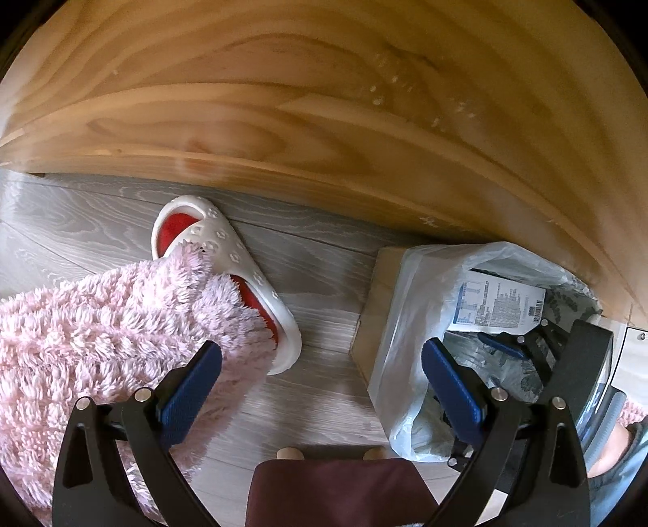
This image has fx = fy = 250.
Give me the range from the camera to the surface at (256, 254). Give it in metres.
Maybe 0.324 metres.
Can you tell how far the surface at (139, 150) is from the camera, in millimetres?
About 140 millimetres from the camera.
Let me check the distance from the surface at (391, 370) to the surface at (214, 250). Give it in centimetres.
I'd say 20.8 centimetres.
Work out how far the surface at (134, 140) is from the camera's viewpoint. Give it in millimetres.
Roughly 116 millimetres from the viewpoint.
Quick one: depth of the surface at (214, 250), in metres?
I'd estimate 0.246 metres.
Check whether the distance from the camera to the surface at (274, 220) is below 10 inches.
No.
